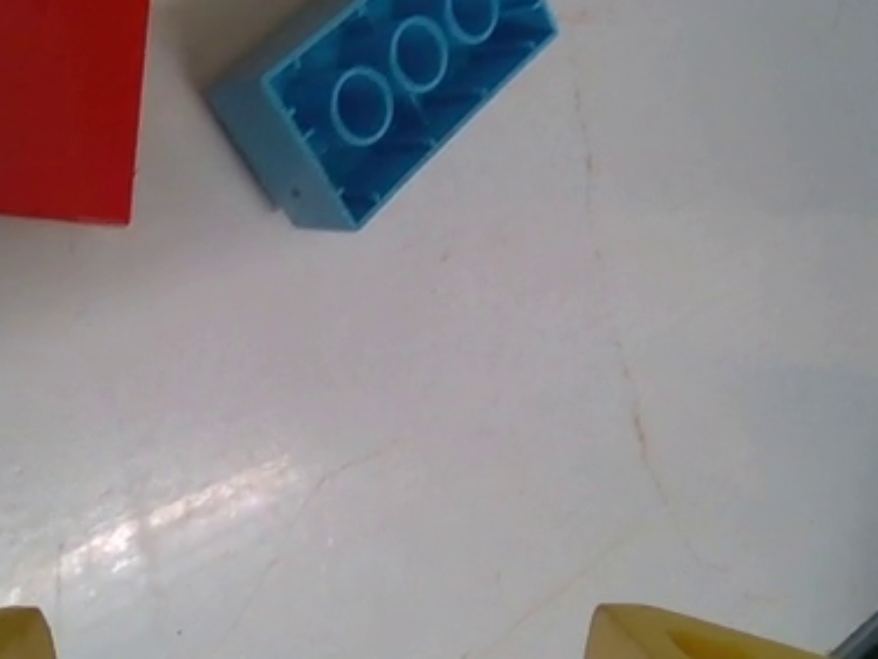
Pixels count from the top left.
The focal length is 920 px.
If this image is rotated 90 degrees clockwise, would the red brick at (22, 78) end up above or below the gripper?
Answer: Above.
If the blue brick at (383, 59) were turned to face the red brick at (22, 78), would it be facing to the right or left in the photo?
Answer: Left.
